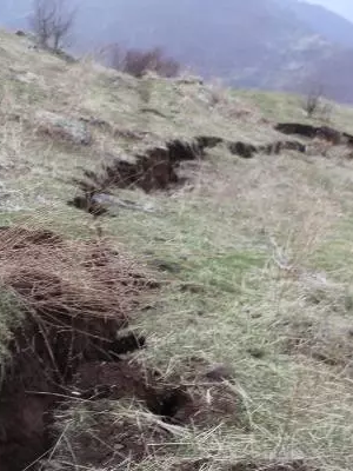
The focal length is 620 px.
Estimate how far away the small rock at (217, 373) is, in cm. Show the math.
Opposite edges: (203, 376), (234, 373)
Physical size ≈ 12.0 cm
Size in the image = √((234 - 203)² + (376 - 373)²) = 31 px
Depth = focal length · physical size / size in the image = 620 · 12.0 / 31 = 240.0 cm
